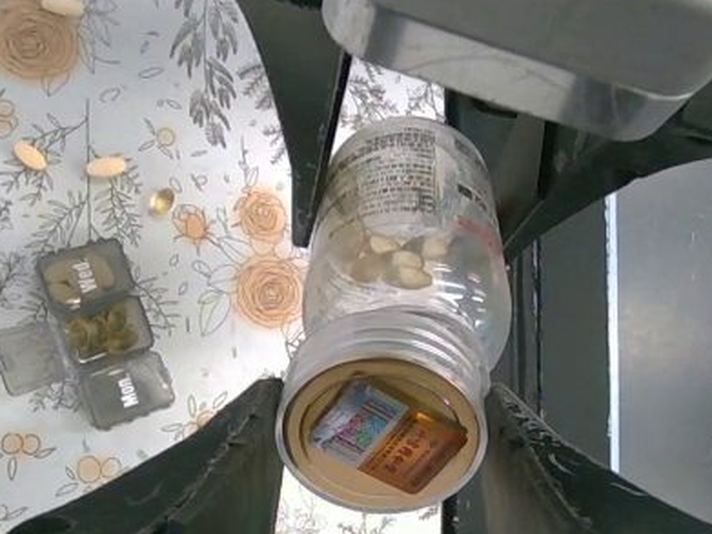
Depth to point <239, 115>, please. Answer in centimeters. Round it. Around 40 centimeters.
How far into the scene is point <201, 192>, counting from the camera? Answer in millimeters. That's 386 millimeters.
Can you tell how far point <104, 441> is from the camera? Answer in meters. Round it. Roughly 0.35 meters from the viewpoint.
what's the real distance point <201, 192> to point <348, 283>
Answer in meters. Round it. Looks like 0.25 meters.
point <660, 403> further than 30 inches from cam nope
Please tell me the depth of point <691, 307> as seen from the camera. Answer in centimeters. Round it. Looks like 51 centimeters.
